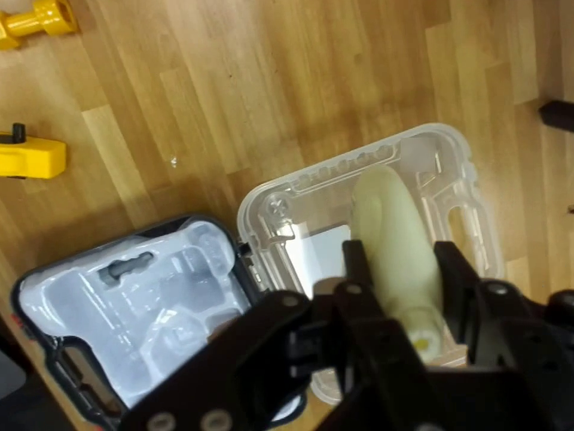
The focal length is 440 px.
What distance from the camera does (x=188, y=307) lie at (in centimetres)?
45.3

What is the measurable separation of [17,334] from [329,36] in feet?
1.421

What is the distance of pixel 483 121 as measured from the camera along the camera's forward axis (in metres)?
0.438

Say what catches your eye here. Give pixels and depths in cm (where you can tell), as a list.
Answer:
- pale insert [119, 335]: 45.8 cm
- see-through lid [328, 197]

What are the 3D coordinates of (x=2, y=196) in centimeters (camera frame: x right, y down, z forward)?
(-26.7, -1.8, 43.8)

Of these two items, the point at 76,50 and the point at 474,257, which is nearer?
the point at 76,50

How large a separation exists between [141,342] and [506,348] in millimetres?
436

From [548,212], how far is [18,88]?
55.0 cm

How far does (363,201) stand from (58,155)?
1.081 feet

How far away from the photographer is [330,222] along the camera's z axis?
464 millimetres

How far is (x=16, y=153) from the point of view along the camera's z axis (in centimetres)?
38.7

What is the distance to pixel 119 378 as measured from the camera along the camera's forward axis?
46.5 cm

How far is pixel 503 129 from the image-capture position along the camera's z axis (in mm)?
442

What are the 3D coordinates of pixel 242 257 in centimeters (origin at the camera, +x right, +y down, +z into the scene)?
(-4.3, 4.1, 43.1)

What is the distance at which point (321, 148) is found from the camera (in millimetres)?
439

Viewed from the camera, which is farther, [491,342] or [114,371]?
[114,371]

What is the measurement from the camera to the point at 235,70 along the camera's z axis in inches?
16.01

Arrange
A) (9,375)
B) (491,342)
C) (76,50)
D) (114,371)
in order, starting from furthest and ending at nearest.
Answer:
(9,375) > (114,371) > (76,50) > (491,342)
